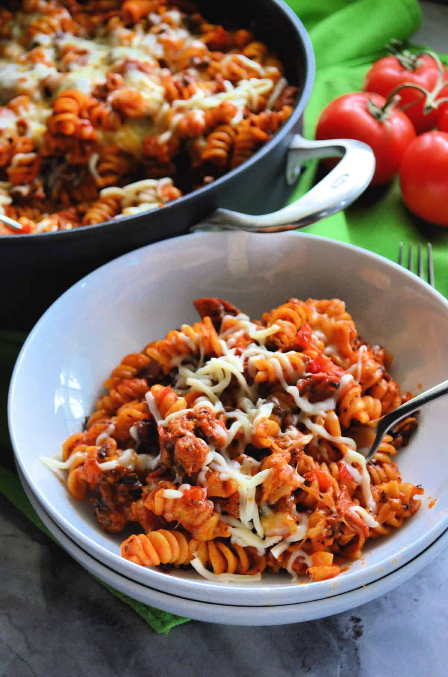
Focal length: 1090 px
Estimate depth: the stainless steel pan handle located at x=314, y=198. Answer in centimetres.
About 50.6 centimetres from the camera.
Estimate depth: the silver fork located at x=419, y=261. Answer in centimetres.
About 57.7 centimetres from the camera.
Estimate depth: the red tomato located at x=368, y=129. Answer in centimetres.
About 64.4 centimetres from the camera.
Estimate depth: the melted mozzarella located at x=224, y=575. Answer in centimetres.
About 42.8 centimetres from the camera.
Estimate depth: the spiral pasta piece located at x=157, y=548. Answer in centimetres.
About 42.3 centimetres from the camera.
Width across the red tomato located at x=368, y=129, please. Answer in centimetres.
Close to 5.3 centimetres.
